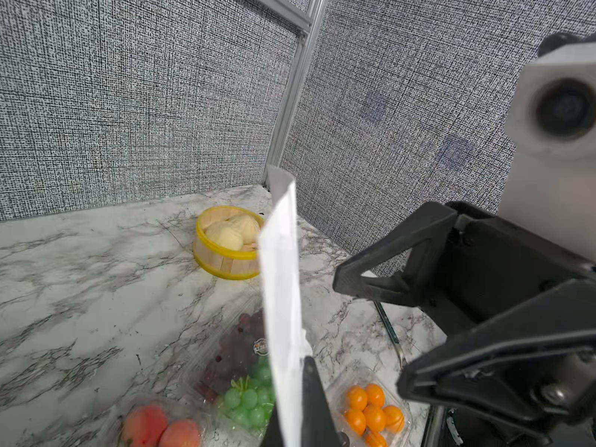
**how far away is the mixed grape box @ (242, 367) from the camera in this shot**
It's roughly 30.4 cm from the lens.

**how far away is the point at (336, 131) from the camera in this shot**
It's roughly 73.8 cm from the lens.

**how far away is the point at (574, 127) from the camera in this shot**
It's roughly 9.4 cm from the lens.

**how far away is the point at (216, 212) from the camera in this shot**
It's roughly 54.5 cm from the lens.

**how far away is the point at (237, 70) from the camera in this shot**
It's roughly 61.7 cm from the lens.

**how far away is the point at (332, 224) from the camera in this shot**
It's roughly 81.5 cm from the lens.

